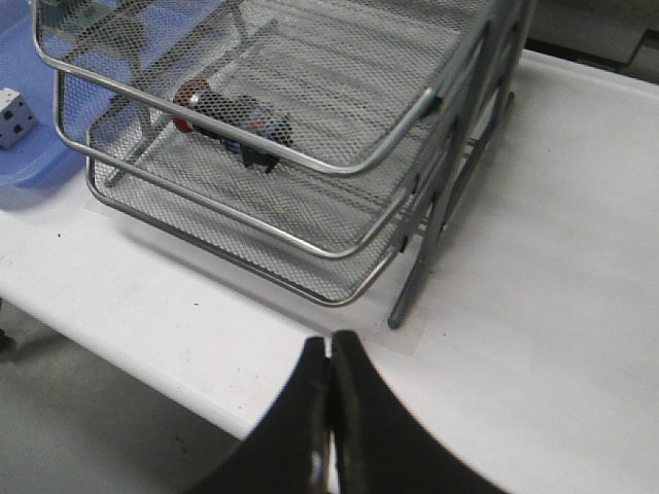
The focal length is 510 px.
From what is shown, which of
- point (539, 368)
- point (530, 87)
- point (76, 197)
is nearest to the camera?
point (539, 368)

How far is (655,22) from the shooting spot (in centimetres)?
46.5

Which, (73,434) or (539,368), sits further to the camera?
(73,434)

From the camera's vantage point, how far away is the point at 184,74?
344mm

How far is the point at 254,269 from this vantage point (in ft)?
1.156

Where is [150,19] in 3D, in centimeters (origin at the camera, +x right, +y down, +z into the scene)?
(-12.3, -15.2, 35.9)

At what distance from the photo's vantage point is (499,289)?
15.27 inches

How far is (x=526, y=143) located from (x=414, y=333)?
225 millimetres

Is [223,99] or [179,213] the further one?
[179,213]

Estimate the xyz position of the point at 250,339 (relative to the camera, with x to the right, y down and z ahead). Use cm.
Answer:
(-5.5, 7.6, 37.1)

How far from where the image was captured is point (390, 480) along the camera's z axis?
6.1 cm

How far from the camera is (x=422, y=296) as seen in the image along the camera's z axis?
387 mm

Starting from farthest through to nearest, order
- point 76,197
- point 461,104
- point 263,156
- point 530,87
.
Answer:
point 530,87, point 76,197, point 263,156, point 461,104

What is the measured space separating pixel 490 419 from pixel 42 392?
112.5cm

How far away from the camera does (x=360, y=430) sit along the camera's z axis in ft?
0.241

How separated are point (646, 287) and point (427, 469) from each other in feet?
1.298

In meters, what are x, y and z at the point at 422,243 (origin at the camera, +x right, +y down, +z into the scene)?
(0.072, 0.006, 0.380)

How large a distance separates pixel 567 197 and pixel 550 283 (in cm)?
9.2

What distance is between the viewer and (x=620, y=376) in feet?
1.140

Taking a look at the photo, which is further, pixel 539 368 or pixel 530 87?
pixel 530 87

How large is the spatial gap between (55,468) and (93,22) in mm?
1024

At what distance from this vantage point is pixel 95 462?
41.50 inches

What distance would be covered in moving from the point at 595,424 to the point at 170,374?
28.6 centimetres
